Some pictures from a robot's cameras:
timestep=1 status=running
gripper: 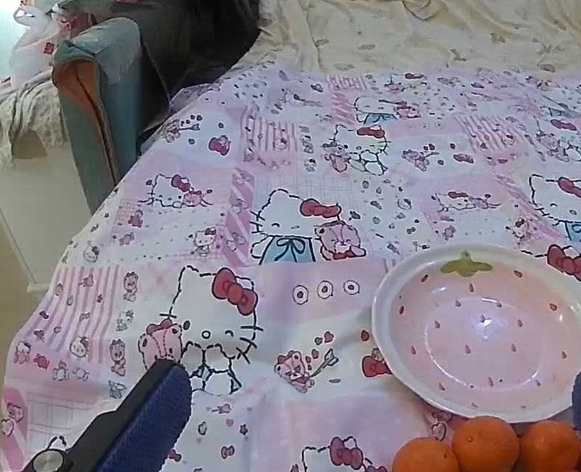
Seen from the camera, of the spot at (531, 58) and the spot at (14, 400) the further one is the spot at (531, 58).
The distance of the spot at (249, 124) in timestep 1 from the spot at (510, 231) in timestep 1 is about 38 centimetres.
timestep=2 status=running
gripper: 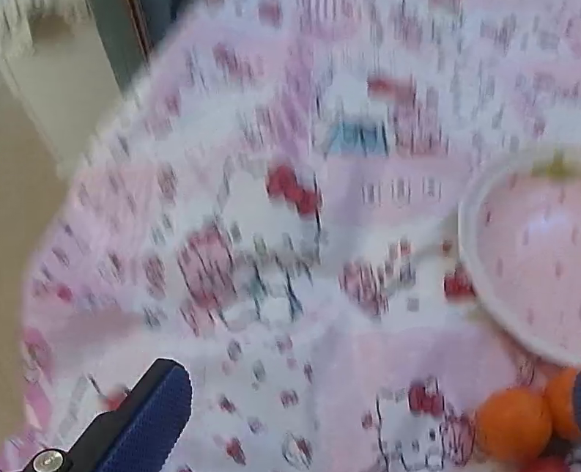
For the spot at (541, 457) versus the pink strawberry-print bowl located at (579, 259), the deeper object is the pink strawberry-print bowl located at (579, 259).
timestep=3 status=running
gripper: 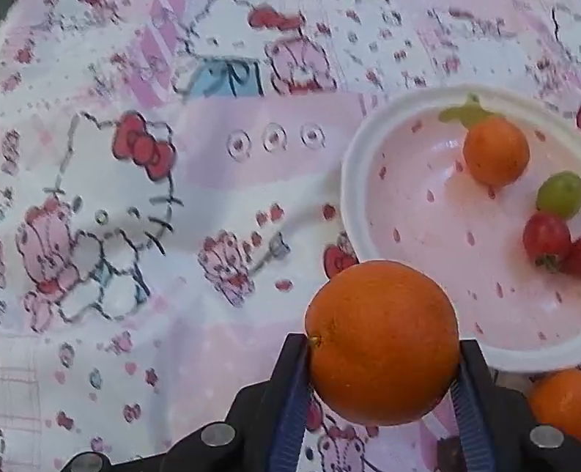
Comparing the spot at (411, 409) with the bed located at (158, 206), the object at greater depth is the bed located at (158, 206).
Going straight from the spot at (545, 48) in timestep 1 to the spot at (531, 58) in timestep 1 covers 12 centimetres.
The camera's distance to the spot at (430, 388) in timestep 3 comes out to 10 centimetres.
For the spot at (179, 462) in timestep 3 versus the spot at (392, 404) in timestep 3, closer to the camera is the spot at (179, 462) in timestep 3.
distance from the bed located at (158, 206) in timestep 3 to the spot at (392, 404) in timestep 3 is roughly 19 centimetres
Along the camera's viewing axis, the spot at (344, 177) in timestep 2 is 33 centimetres out.
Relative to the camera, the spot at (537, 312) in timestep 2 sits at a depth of 27 centimetres.
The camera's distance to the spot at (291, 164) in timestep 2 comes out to 33 centimetres.
